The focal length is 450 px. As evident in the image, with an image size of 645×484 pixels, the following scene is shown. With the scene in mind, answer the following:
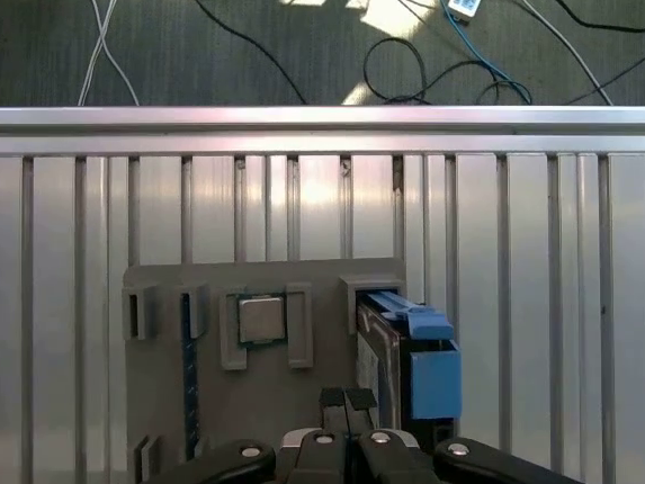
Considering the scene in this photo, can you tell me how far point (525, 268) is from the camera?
1.127 ft

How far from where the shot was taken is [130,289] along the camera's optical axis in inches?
11.88

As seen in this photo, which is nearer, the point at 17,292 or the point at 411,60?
the point at 17,292

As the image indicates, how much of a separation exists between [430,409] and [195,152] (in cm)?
25.1

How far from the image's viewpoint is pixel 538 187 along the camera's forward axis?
0.344m

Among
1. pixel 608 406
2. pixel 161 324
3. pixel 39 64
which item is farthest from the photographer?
pixel 39 64

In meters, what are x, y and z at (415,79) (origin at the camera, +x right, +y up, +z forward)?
(0.250, 0.435, 1.190)

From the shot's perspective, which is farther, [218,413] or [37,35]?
[37,35]

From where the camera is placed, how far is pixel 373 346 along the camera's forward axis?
240 mm

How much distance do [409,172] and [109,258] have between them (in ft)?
0.773

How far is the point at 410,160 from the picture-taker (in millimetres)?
341

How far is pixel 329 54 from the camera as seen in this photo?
1.182 meters

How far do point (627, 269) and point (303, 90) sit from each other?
977 mm

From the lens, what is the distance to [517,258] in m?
0.343

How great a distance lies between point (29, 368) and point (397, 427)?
29.2cm

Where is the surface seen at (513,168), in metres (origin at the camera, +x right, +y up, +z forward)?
(0.147, 0.057, 0.344)

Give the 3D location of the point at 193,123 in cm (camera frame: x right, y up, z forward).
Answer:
(-9.8, 9.0, 33.4)

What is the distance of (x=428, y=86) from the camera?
119.1 cm

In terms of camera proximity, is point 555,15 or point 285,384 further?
point 555,15

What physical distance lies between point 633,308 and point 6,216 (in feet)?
1.589

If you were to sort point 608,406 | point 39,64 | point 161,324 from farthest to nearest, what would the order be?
point 39,64 → point 608,406 → point 161,324

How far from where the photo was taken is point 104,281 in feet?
1.091

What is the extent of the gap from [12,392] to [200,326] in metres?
0.157
